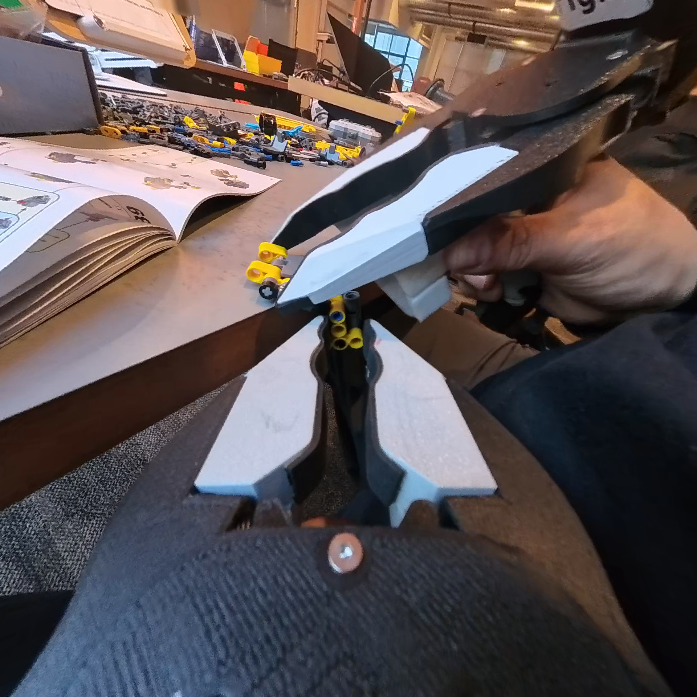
The depth of point (542, 49) exceeds that of point (613, 40) by four hundred twenty-two centimetres.
The Euclidean distance from point (542, 49) to point (641, 385) measures six hundred seventy-three centimetres.
The direct distance between point (613, 40) and point (453, 331) works out to twenty-four centimetres.
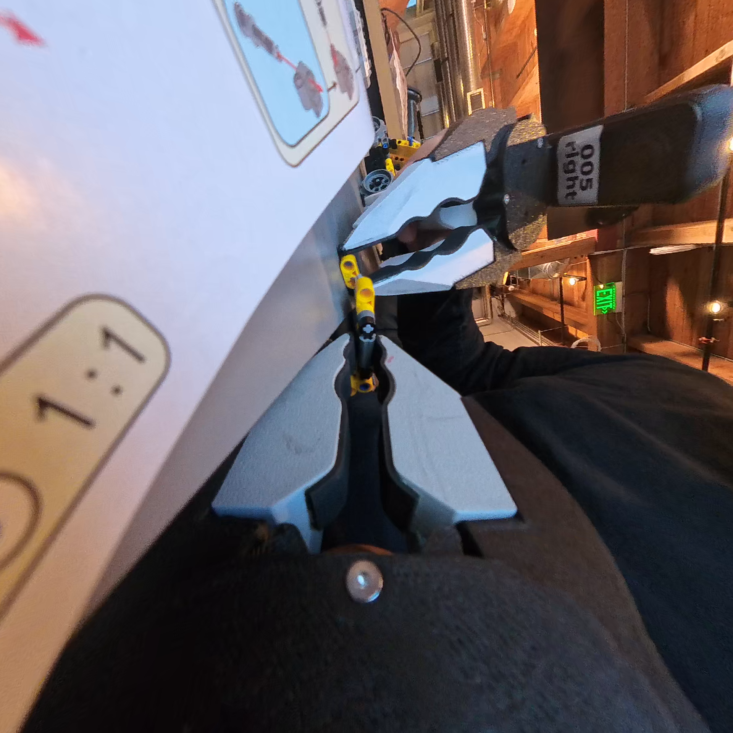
The depth of point (581, 159) exceeds that of point (573, 524) by twelve centimetres.
The Euclidean distance from point (358, 372) to point (460, 246) measures ten centimetres.
The direct distance between point (573, 524) and point (477, 507) works out to two centimetres.
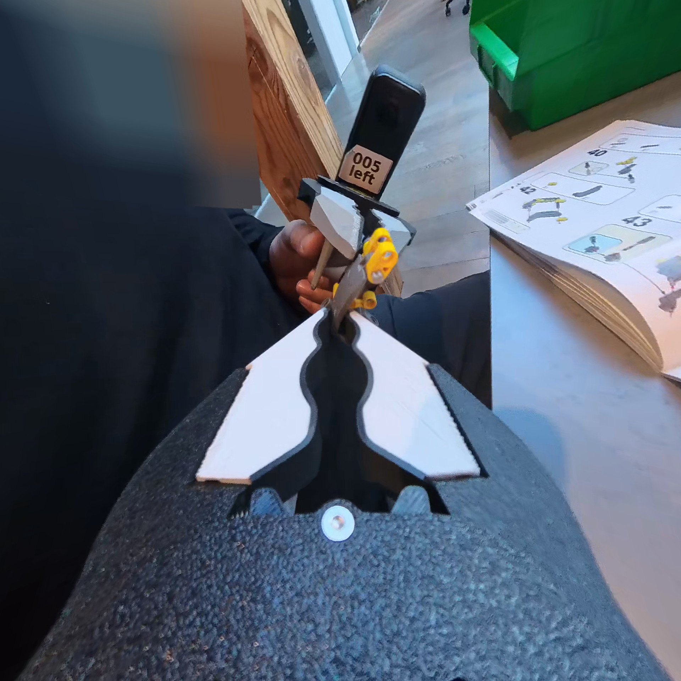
The depth of point (214, 347) exceeds that of point (668, 581) by ten centimetres.
The Euclidean distance from point (668, 581) to point (536, 336) measures eleven centimetres.
The direct distance between point (214, 347) and point (386, 191) works out to one hundred seventy centimetres.
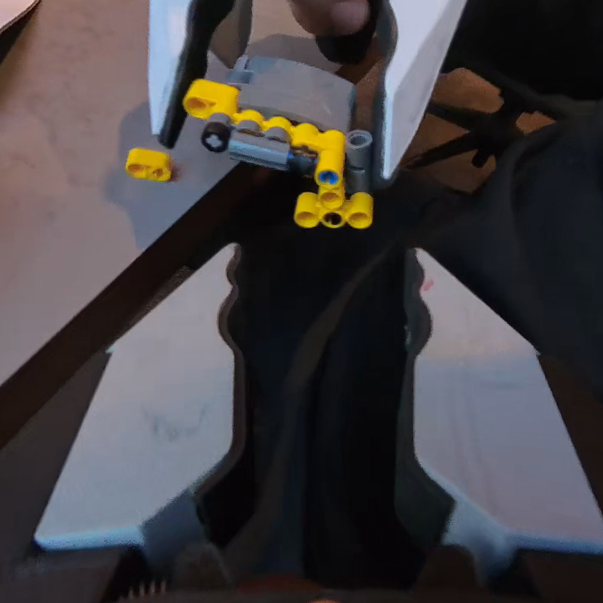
The depth of point (101, 271) exceeds that of point (454, 479) by nine centimetres.
The Euclidean distance from point (454, 479) to point (385, 12) measures twelve centimetres.
The direct distance between point (101, 271) and point (511, 444) works out to thirteen centimetres.
